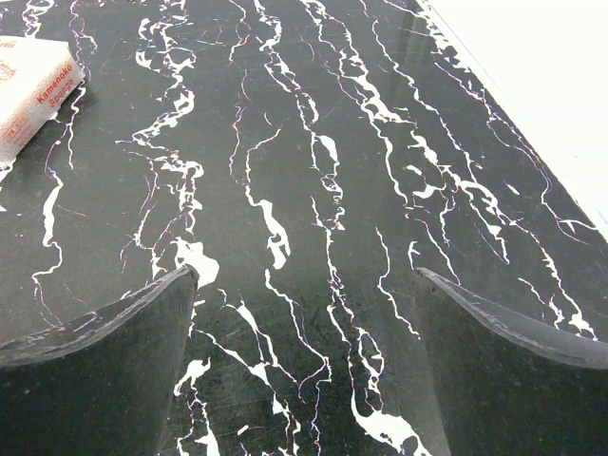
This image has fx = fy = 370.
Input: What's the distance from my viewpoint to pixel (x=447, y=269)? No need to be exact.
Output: ~0.23 m
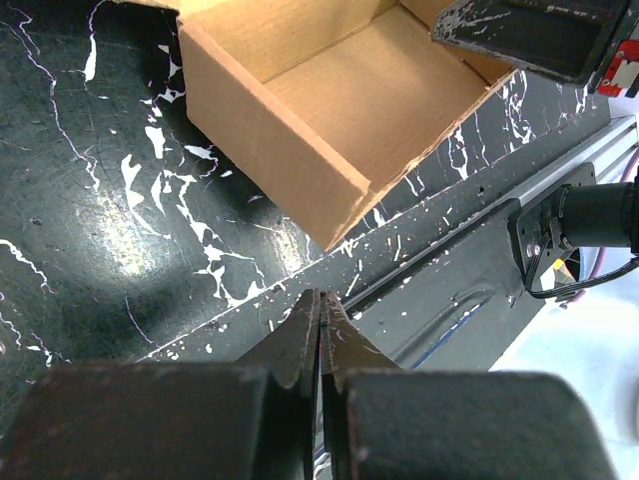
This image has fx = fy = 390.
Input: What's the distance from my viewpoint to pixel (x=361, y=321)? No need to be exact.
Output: ~0.24 m
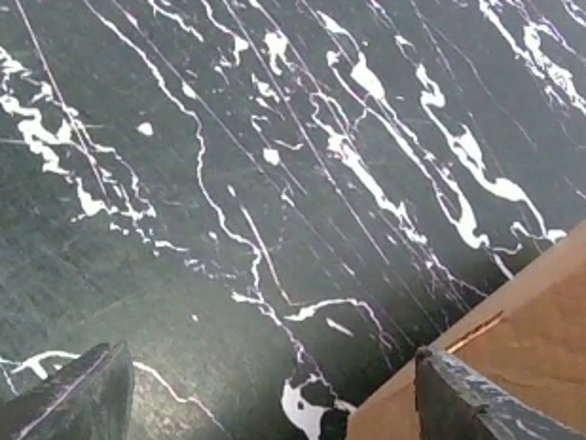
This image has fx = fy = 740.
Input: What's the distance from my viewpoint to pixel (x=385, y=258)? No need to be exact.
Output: ~0.27 m
